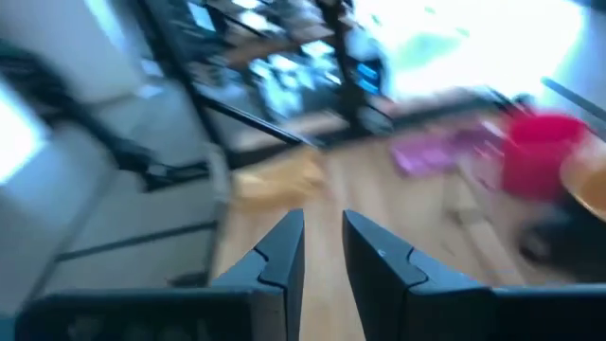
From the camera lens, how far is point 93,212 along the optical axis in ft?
7.261

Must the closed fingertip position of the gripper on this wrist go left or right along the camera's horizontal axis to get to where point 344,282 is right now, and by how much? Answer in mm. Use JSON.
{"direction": "right", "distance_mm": 60}

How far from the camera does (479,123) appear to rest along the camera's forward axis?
0.717 m

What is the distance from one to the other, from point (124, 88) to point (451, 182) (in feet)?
14.622

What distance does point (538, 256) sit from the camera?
16.29 inches

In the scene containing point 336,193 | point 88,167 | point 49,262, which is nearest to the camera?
point 336,193

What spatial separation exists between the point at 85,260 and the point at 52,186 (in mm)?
1438

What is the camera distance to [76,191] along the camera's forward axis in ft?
8.233

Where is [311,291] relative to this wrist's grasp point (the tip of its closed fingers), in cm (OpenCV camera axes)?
(0.4, 18.8, 42.0)

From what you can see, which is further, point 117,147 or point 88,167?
point 88,167

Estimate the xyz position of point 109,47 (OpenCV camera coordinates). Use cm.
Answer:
(-237.9, -151.6, 375.6)

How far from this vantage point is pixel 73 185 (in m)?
2.607

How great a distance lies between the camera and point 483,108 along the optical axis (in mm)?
763

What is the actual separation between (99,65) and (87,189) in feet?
6.928

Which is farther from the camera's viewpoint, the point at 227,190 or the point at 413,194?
the point at 227,190

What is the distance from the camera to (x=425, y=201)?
606 millimetres

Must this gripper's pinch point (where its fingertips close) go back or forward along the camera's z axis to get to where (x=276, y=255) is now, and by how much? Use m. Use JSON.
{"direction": "back", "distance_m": 0.040}

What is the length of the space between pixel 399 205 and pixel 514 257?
0.206 m

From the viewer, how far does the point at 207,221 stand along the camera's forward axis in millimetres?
733

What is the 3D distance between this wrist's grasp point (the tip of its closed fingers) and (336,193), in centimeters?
57.5

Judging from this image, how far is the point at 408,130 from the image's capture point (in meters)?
0.773

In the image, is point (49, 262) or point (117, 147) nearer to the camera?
point (117, 147)

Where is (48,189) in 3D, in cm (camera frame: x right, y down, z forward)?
(-222.4, 16.5, 267.0)

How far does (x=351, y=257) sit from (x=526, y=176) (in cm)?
51.5

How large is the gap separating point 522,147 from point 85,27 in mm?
4544

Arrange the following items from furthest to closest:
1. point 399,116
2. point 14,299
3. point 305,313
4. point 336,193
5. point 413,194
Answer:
point 14,299
point 399,116
point 336,193
point 413,194
point 305,313

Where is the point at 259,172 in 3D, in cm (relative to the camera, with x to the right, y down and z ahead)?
(-10.5, 0.4, 75.8)
